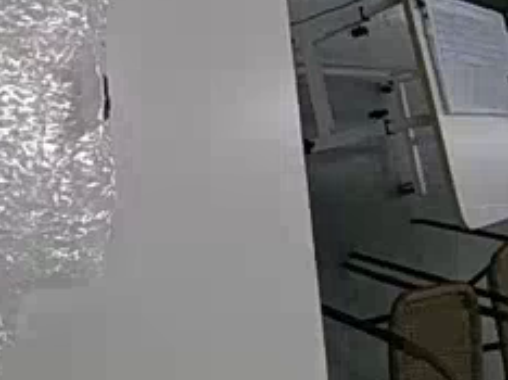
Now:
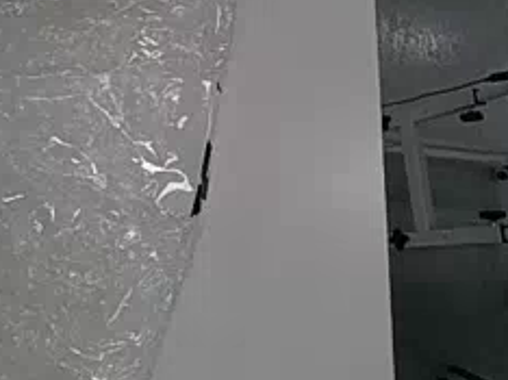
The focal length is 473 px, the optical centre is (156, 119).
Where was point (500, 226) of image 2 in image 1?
[384, 122]
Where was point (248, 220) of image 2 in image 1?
[188, 103]
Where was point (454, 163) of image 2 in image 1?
[347, 81]
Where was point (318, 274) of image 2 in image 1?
[247, 144]
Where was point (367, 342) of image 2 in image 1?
[288, 194]
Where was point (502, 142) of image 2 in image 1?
[385, 59]
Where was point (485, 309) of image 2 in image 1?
[377, 203]
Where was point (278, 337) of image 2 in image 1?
[221, 194]
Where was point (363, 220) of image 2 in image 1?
[278, 100]
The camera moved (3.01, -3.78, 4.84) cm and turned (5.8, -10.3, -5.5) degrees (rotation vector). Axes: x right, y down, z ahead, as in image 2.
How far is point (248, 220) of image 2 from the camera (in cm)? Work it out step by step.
Match in image 1: (188, 103)
Lens distortion: small
Corrected for the turn = (188, 103) rotated by (-5.8, 10.3, 5.5) degrees = (275, 159)
Disparity in y = 159 − 220 = -61 px
Pixels from centre = 159 − 119 = 40 px
Depth = (focal length × move down − pixels from centre × move ahead) ÷ disparity = (473 × (-3.78) − 40 × 4.84) ÷ (-61) = (-1787.94 − 193.6) ÷ (-61) = -1981.54 ÷ (-61) = 32.5 cm
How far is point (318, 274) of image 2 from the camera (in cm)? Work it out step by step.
Match in image 1: (247, 144)
Lens distortion: small
Corrected for the turn = (247, 144) rotated by (-5.8, 10.3, 5.5) degrees = (336, 209)
Disparity in y = 209 − 274 = -65 px
Pixels from centre = 209 − 119 = 90 px
Depth = (focal length × move down − pixels from centre × move ahead) ÷ disparity = (473 × (-3.78) − 90 × 4.84) ÷ (-65) = (-1787.94 − 435.6) ÷ (-65) = -2223.54 ÷ (-65) = 34.2 cm
